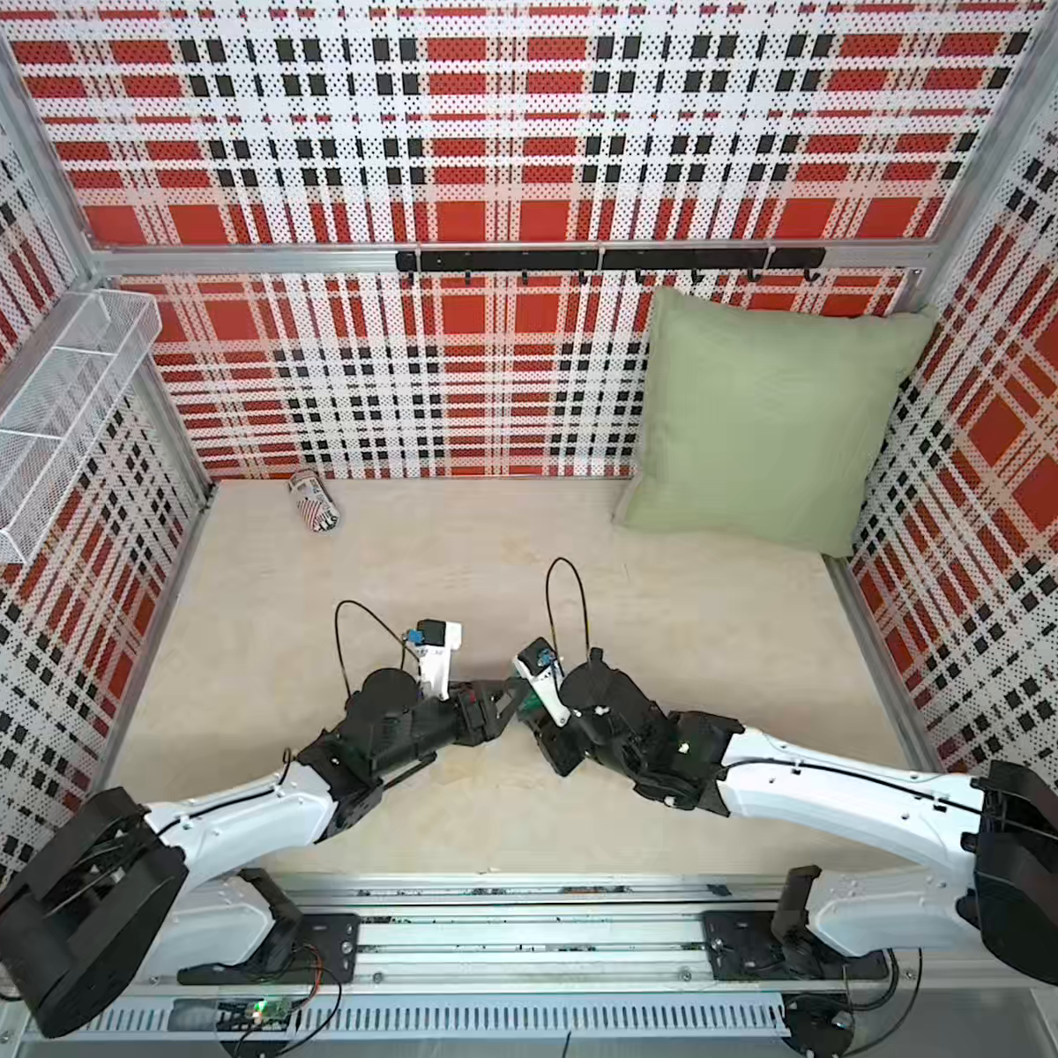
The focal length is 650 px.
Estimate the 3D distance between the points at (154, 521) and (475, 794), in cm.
73.2
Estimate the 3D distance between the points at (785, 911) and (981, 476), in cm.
62.0
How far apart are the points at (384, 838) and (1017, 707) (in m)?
0.82
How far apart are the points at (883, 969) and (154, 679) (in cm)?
103.0
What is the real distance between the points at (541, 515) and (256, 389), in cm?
55.2
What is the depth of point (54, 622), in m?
0.86
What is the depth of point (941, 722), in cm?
94.0
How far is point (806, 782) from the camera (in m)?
0.51
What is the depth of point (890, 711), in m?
0.96
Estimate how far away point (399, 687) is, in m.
0.65
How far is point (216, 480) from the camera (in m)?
1.27
